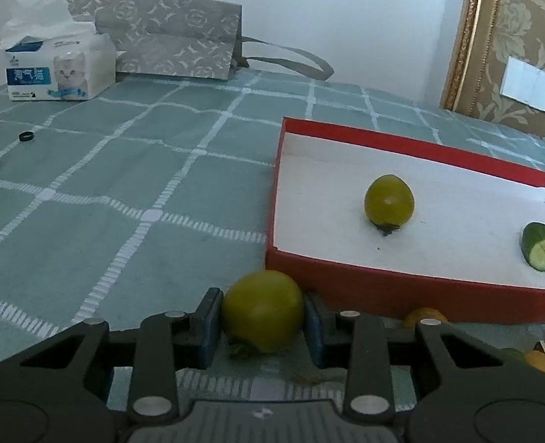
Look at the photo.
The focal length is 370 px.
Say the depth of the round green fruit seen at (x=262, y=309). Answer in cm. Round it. 13 cm.
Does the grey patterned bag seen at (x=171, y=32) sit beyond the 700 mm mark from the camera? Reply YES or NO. NO.
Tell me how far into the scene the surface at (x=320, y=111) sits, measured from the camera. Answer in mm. 465 mm.
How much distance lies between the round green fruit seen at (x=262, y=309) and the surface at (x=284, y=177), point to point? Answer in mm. 172 mm.
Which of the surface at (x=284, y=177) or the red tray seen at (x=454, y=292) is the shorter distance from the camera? The red tray seen at (x=454, y=292).
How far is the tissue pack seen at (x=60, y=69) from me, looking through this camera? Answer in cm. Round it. 36 cm.
